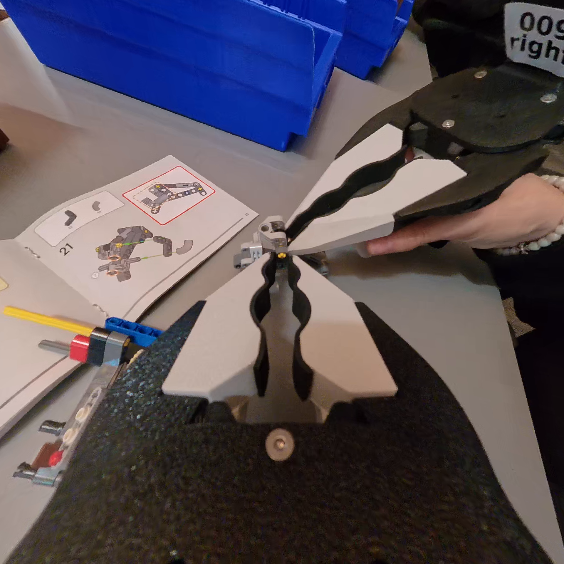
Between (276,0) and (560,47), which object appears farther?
(276,0)

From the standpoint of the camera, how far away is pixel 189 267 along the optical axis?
0.171m

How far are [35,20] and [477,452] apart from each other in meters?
0.404

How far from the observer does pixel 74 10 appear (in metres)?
0.193

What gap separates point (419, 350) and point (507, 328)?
97 millimetres

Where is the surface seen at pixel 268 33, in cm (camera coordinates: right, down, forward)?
(-0.9, -17.9, 17.0)

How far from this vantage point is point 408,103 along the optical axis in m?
0.153

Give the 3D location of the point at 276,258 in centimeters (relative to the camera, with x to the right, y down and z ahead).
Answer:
(-0.3, -1.4, 14.4)

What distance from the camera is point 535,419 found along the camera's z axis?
0.598 ft

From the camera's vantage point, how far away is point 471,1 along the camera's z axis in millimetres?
497

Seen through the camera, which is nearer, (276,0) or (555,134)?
(555,134)

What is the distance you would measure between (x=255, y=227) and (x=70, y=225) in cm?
13.1

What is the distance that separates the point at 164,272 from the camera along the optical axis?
16.5cm

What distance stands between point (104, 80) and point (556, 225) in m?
0.403

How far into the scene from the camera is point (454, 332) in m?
0.194

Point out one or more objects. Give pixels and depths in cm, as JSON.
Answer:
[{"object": "yellow axle", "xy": [45, 319], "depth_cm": 11.6}, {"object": "blue beam", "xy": [134, 329], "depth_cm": 13.1}, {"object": "open instruction booklet", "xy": [137, 228], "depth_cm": 17.7}, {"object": "small grey lego assembly", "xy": [265, 236], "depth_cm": 14.2}]

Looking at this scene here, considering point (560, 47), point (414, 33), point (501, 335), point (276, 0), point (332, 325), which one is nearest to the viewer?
point (332, 325)

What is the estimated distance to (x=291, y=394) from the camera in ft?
0.492
